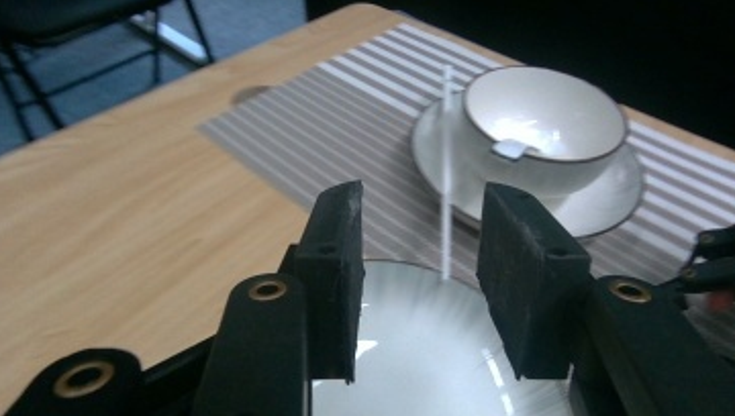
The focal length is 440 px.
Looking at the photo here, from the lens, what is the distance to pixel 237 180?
357 mm

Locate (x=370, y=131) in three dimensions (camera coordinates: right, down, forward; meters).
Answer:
(0.003, -0.069, 0.402)

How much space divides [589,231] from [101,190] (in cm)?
36.2

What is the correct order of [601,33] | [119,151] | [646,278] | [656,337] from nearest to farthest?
[656,337], [646,278], [119,151], [601,33]

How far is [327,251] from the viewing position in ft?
0.257

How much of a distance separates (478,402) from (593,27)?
4.115 ft

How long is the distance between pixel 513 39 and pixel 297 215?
1271 millimetres

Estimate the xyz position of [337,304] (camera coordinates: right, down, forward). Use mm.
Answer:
(-5, 17, 77)

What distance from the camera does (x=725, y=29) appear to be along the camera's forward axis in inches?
38.70

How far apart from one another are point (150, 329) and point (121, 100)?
4.584 ft

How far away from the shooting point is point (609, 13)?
1.133m

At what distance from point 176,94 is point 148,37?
152.0 centimetres

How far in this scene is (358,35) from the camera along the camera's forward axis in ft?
1.731

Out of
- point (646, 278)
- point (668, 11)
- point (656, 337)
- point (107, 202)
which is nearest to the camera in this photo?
point (656, 337)

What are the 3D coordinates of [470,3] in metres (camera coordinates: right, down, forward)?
(0.329, -0.653, 1.394)

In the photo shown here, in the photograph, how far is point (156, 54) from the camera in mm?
1390

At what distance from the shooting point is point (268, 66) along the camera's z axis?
0.474m

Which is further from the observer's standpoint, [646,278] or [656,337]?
[646,278]

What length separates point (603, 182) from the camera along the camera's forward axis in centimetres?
33.4

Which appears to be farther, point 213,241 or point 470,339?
point 213,241

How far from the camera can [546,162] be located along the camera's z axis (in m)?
0.271

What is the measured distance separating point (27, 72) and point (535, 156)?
41.98 inches
